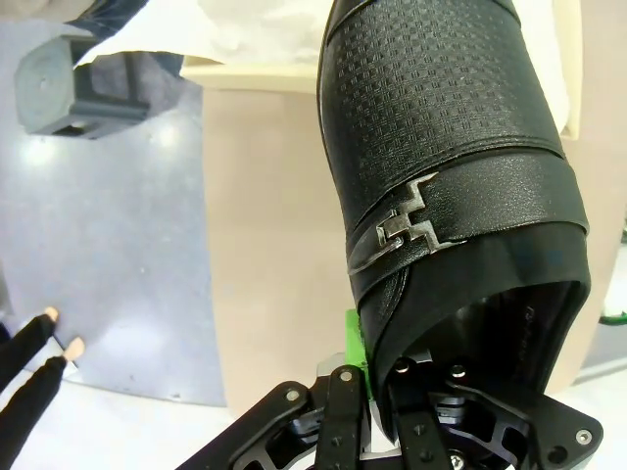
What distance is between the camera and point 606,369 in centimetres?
142.2

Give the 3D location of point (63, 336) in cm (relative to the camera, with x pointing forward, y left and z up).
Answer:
(150.8, 134.9, -50.9)

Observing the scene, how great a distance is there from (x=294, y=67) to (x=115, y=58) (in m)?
1.226

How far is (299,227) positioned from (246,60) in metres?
0.189

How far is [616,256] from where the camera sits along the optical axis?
422 mm

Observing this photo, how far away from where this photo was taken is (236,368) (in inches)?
17.61

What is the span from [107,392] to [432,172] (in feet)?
6.830

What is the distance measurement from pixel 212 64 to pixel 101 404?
2091 mm

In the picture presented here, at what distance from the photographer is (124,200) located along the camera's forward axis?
4.242 ft

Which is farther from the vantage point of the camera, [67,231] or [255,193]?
[67,231]

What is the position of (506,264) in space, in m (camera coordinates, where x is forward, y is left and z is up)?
(0.086, -0.051, -0.006)

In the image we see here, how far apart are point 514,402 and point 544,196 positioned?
2.31 inches

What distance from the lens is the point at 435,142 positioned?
0.099 m

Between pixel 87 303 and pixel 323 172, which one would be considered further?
pixel 87 303

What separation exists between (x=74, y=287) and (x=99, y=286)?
160 mm

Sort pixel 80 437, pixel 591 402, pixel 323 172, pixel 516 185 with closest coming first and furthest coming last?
pixel 516 185 < pixel 323 172 < pixel 591 402 < pixel 80 437

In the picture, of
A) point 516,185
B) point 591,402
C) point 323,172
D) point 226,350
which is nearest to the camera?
point 516,185

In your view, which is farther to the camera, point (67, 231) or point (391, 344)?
point (67, 231)

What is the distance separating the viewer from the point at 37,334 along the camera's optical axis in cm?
132.3

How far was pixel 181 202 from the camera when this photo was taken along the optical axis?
129.6cm

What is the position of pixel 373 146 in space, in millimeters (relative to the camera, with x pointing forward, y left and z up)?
(112, -19, 31)

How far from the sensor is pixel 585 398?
130.3 cm

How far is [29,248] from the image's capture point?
53.36 inches
